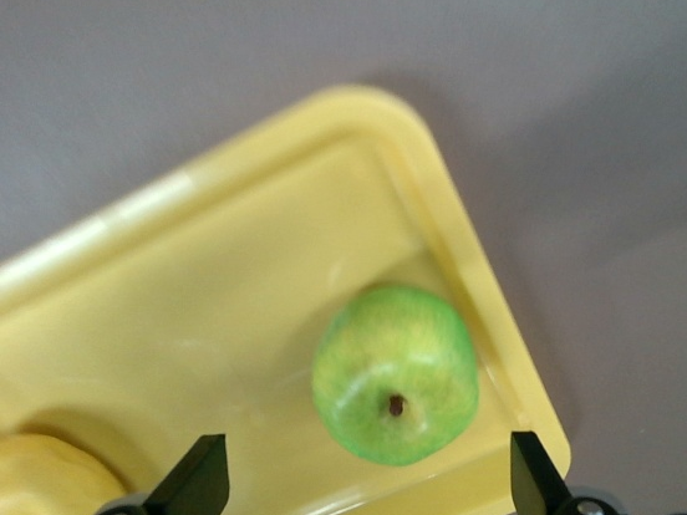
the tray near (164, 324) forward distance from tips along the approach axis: 10.5 cm
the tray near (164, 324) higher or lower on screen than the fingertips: higher
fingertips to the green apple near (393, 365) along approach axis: 5.3 cm
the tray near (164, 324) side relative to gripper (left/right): left
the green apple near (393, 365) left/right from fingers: 0.8 cm to the right
